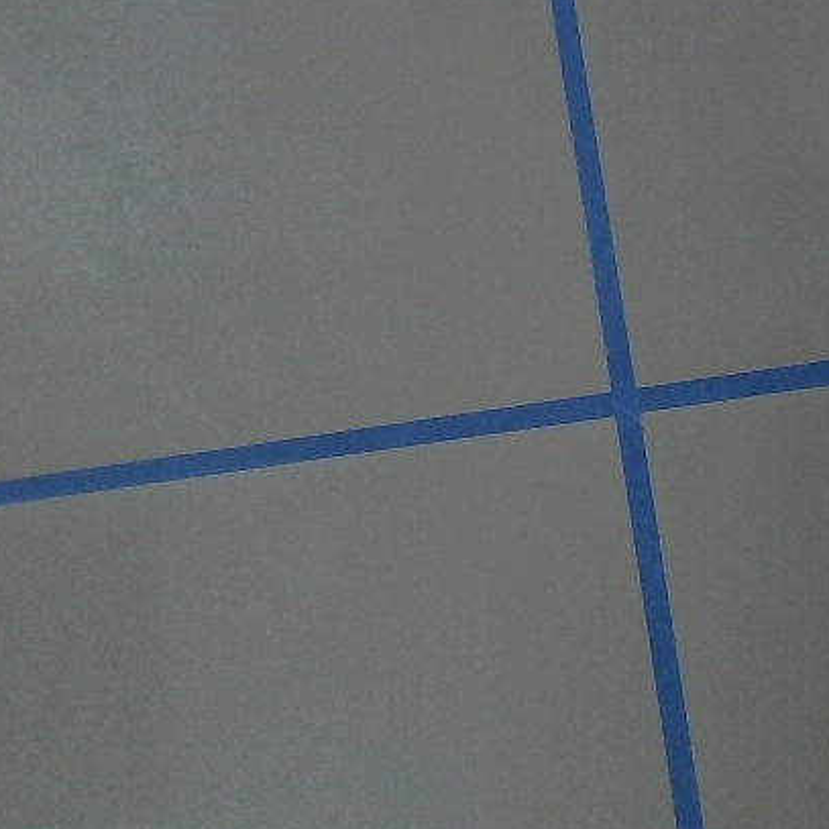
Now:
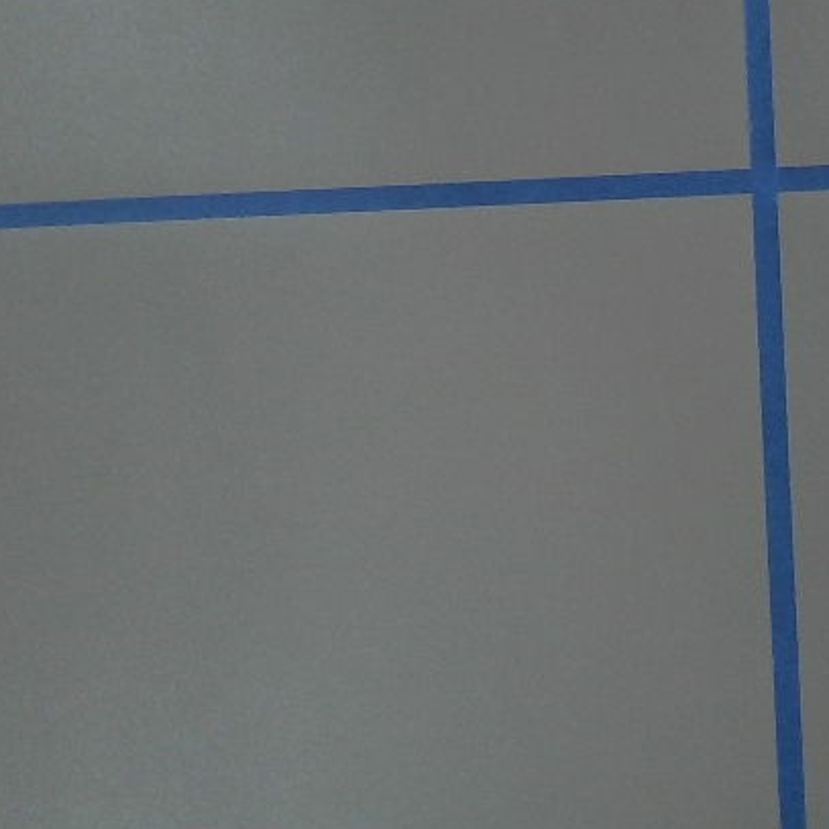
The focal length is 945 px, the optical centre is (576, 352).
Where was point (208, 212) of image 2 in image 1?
[90, 487]
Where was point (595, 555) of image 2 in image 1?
[496, 800]
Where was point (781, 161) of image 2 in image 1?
[640, 382]
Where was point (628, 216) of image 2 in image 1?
[496, 451]
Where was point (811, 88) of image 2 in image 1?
[662, 307]
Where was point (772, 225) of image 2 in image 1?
[639, 445]
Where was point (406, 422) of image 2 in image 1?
[296, 680]
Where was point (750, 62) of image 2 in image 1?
[600, 288]
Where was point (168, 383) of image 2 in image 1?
[61, 661]
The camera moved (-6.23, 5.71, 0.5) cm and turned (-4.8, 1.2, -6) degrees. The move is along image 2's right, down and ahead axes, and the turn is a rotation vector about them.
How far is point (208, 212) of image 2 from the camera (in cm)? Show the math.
In image 1: (90, 487)
Lens distortion: small
With the camera's turn undone = (90, 487) rotated by (4.8, -1.2, 6) degrees = (60, 356)
Parallax in x = 60 − 208 = -148 px
Pixels from centre = 60 − 576 = -516 px
Depth = (focal length × move right − pixels from centre × move ahead) ÷ parallax = (945 × (-6.23) − (-516) × 0.5) ÷ (-148) = (-5887.35 − (-258)) ÷ (-148) = -5629.35 ÷ (-148) = 38.0 cm
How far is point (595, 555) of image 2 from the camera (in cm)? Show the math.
In image 1: (496, 800)
Lens distortion: small
With the camera's turn undone = (496, 800) rotated by (4.8, -1.2, 6) degrees = (438, 696)
Parallax in x = 438 − 595 = -157 px
Pixels from centre = 438 − 576 = -138 px
Depth = (focal length × move right − pixels from centre × move ahead) ÷ parallax = (945 × (-6.23) − (-138) × 0.5) ÷ (-157) = (-5887.35 − (-69)) ÷ (-157) = -5818.35 ÷ (-157) = 37.1 cm
